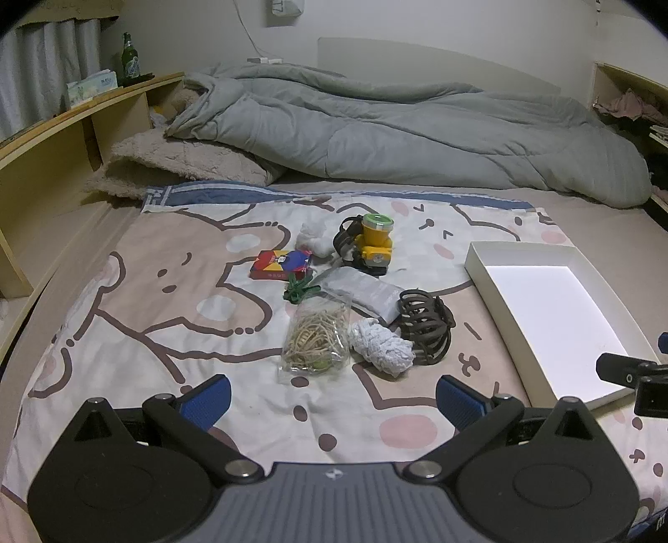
[request] What does the multicoloured box measure lengthwise, in inches?
[reply] About 3.7 in
[request] How far is the grey duvet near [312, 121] from where the picture was taken, in inches?
[reply] About 28.5 in
